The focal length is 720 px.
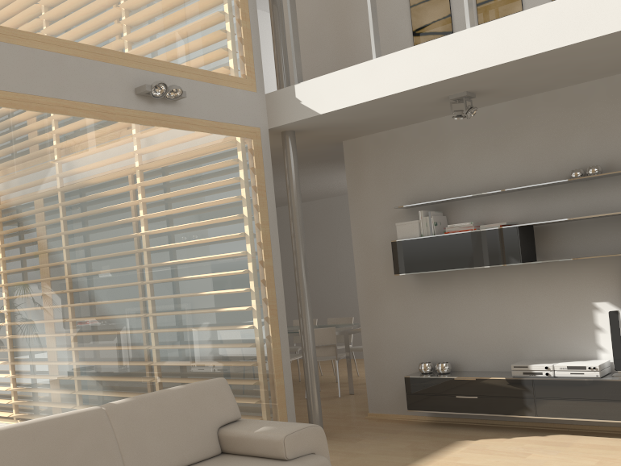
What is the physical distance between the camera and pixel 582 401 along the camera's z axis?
5216mm

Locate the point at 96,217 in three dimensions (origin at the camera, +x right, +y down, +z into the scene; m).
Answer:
(-1.41, -0.10, 4.78)

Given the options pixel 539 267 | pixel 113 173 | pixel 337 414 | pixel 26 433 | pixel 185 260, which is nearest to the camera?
pixel 26 433

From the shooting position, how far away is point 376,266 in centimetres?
678

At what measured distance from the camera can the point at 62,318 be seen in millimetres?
4505

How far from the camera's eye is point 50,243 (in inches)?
177

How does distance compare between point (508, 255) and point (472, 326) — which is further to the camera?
point (472, 326)

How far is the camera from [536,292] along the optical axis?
5752 mm

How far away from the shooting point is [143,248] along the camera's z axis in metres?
5.03

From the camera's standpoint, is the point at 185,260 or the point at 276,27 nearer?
the point at 185,260

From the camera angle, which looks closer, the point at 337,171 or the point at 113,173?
the point at 113,173

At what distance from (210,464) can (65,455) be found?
0.81m

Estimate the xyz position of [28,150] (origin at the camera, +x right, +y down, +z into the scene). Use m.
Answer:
(-1.73, -0.51, 4.48)

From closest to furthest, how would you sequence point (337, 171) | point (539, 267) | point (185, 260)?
point (185, 260), point (539, 267), point (337, 171)

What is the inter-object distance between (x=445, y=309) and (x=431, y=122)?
1670mm

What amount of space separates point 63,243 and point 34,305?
17.2 inches

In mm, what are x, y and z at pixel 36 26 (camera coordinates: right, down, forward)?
(-1722, -1300, 4619)

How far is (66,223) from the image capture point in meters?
4.61

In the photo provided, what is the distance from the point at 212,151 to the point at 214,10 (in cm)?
116

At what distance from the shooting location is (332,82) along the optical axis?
569 cm

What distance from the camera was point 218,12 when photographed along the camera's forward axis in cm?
586

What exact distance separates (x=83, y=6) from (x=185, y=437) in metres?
2.93

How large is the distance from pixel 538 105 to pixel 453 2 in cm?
123
